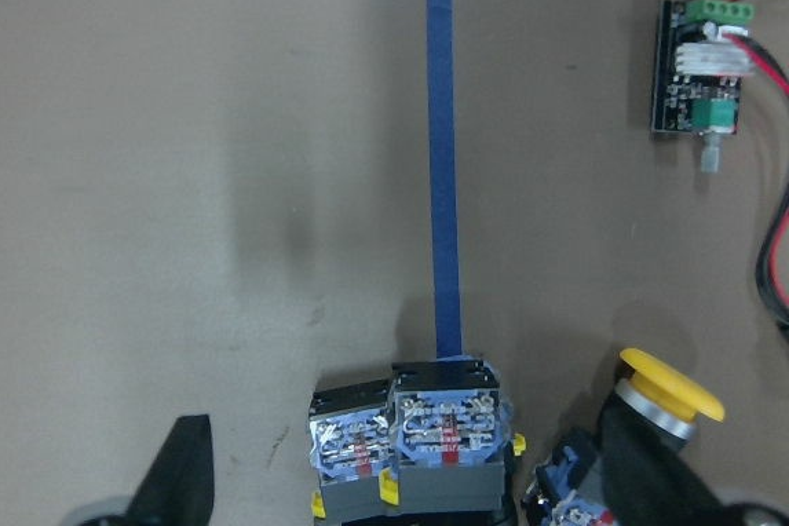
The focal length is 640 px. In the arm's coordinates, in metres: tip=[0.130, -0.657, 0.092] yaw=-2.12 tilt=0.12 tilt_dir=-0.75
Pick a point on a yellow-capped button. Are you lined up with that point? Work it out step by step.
Yellow-capped button: pixel (680, 395)
Spot straight below the gripper: (387, 372)
Error right in the picture ≈ 0.102 m
Error up in the picture ≈ -0.012 m
Picture right, in the arm's axes = (cos(yaw), sin(yaw)) = (cos(-2.12), sin(-2.12)) = (-0.522, -0.853)
Picture up, in the arm's axes = (-sin(yaw), cos(yaw)) = (0.853, -0.522)
Move = error right * picture right + error up * picture up = 0.102 * (-0.522, -0.853) + (-0.012) * (0.853, -0.522) = (-0.063, -0.081) m
Goal = tip + move = (0.130, -0.657) + (-0.063, -0.081) = (0.067, -0.738) m
Length of the move = sqrt((-0.063)^2 + (-0.081)^2) = 0.103 m
Lined up (within 0.02 m)? 0.103 >= 0.02, so no
